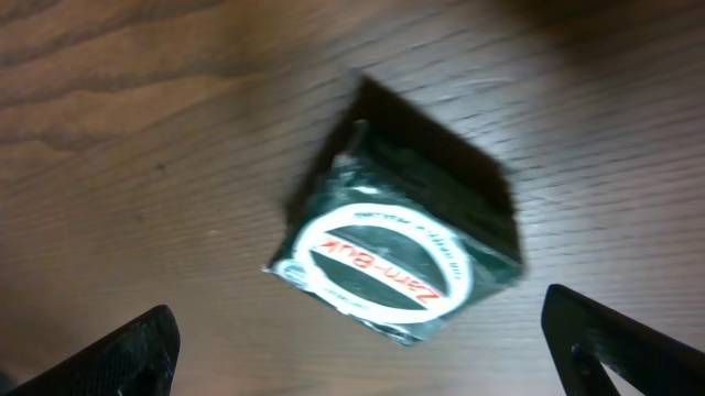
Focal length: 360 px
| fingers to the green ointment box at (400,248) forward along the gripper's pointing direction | 1.7 cm |
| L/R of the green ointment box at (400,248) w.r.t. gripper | right |
